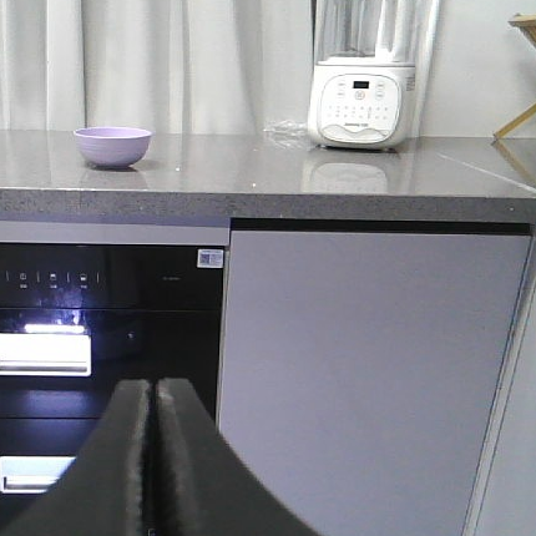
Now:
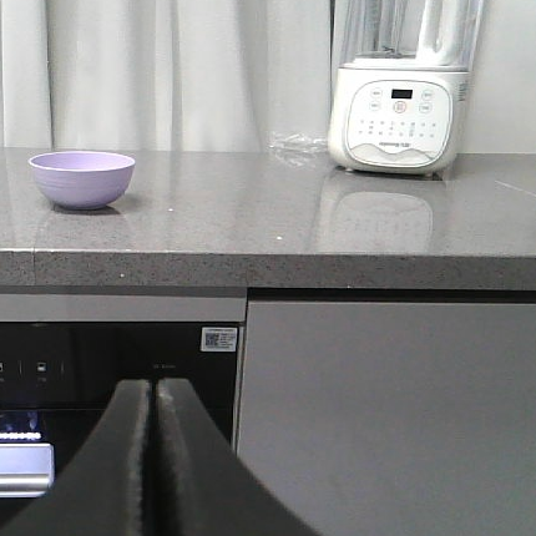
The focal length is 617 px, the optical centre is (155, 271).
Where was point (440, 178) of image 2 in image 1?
[396, 153]
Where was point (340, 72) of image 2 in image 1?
[315, 69]
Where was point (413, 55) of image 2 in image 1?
[372, 54]
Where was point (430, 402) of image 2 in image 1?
[365, 307]
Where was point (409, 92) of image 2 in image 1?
[366, 83]
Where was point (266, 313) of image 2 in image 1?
[244, 239]
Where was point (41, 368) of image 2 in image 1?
[83, 278]
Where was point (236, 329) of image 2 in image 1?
[222, 251]
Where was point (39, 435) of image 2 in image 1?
[81, 328]
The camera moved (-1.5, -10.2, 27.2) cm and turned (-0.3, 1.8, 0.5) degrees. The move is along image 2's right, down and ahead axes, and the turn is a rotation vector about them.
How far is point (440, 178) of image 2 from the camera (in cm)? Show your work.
Same point in image 1: (396, 153)
Lens distortion: small
Corrected for the turn = (396, 153) rotated by (0.3, -1.8, -0.5) degrees = (373, 149)
Disparity in x = 373 - 440 = -67 px
Pixels from centre = 373 - 155 = 218 px
Depth = (focal length * move right - pixels from centre * move ahead) / disparity = (617 * (-1.5) - 218 * 27.2) / (-67) = (-925.5 - 5929.6) / (-67) = -6855.1 / (-67) = 102.3 cm
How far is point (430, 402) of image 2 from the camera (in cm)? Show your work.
Same point in image 1: (365, 307)
Lens distortion: small
Corrected for the turn = (365, 307) rotated by (0.3, -1.8, -0.5) degrees = (344, 302)
Disparity in y = 302 - 402 = -100 px
Pixels from centre = 302 - 271 = 31 px
Depth = (focal length * move down - pixels from centre * move ahead) / disparity = (617 * (-10.2) - 31 * 27.2) / (-100) = (-6293.4 - 843.2) / (-100) = -7136.6 / (-100) = 71.4 cm
